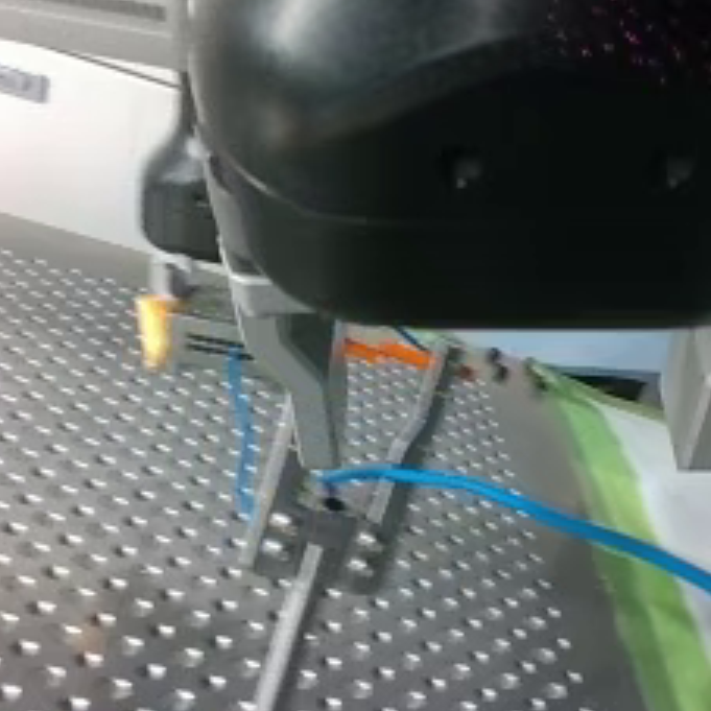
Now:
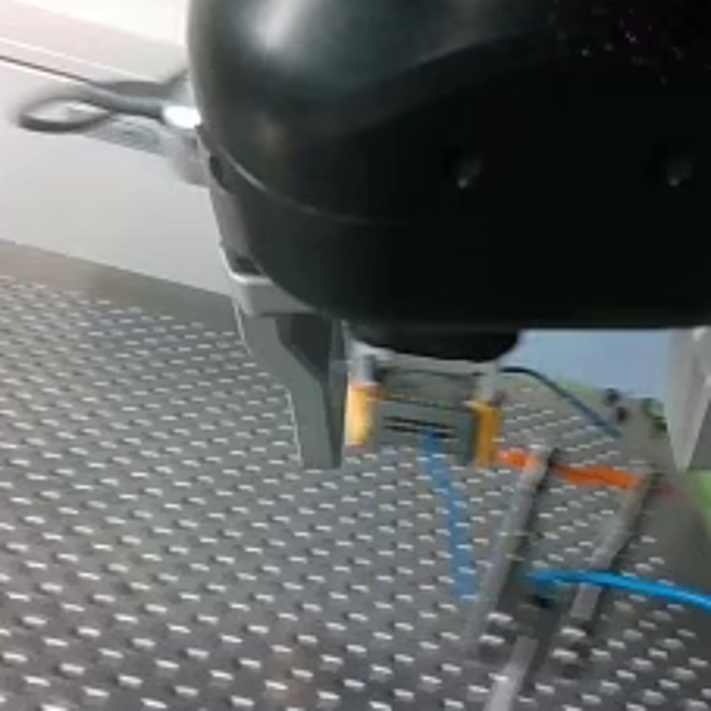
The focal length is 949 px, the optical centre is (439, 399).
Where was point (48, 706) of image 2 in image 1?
out of view
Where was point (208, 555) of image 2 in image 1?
[17, 494]
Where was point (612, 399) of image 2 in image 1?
[493, 357]
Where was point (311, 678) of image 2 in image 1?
[115, 622]
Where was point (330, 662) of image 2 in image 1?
[144, 607]
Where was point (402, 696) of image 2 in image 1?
[222, 644]
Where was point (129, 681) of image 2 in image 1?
out of view
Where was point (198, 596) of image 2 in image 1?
out of view
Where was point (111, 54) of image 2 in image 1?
out of view
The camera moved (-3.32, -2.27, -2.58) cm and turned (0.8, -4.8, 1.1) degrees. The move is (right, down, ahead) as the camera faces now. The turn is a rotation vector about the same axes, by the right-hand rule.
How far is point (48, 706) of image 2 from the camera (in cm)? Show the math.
In image 1: out of view, so can't triangulate
Estimated depth ~ 32.1 cm
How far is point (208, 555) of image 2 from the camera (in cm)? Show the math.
In image 1: (17, 494)
Lens distortion: small
With the camera's turn undone = (17, 494) rotated by (-0.8, 4.8, -1.1) degrees = (110, 511)
Shift in x = 110 - 208 = -98 px
Pixels from centre = 110 - 439 = -329 px
Depth = (focal length * move right - pixels from centre * move ahead) / shift = (949 * (-3.32) - (-329) * (-2.58)) / (-98) = (-3150.68 - 848.82) / (-98) = -3999.5 / (-98) = 40.8 cm
